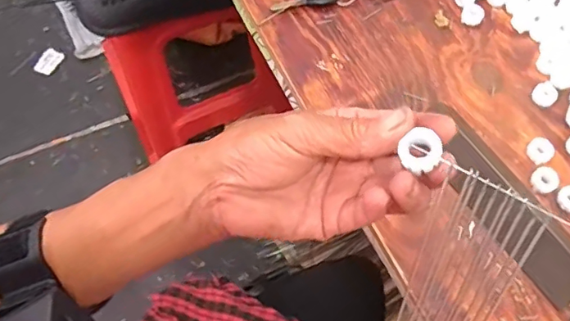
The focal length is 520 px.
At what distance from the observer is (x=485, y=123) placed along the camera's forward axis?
1.556ft

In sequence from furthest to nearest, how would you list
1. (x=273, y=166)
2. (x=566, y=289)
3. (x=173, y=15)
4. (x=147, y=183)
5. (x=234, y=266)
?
1. (x=234, y=266)
2. (x=173, y=15)
3. (x=566, y=289)
4. (x=147, y=183)
5. (x=273, y=166)

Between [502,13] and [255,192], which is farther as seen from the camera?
[502,13]

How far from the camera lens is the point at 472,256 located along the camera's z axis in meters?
0.415

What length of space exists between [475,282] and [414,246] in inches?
2.17

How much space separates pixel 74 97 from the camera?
4.610 ft

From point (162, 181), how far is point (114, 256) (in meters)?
0.057

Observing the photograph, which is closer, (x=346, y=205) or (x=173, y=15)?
(x=346, y=205)

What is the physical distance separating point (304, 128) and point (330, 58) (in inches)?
10.24

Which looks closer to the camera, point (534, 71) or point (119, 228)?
point (119, 228)

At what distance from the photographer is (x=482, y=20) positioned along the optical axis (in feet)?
1.717

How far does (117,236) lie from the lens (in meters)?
0.318

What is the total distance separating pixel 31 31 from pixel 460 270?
4.721ft

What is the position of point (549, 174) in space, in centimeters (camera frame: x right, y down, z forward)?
(23.3, 1.2, 43.7)

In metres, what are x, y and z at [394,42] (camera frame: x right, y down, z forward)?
(0.112, -0.121, 0.519)

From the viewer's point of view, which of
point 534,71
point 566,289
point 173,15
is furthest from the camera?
point 173,15

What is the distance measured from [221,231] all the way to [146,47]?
736 millimetres

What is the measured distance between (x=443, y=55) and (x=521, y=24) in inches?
3.75

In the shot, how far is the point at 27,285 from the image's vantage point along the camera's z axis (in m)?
0.324

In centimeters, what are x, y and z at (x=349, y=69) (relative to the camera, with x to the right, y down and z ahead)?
(6.4, -9.1, 50.7)

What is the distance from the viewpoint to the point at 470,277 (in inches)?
16.11

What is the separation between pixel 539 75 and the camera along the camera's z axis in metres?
0.491

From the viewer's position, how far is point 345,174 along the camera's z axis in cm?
30.6
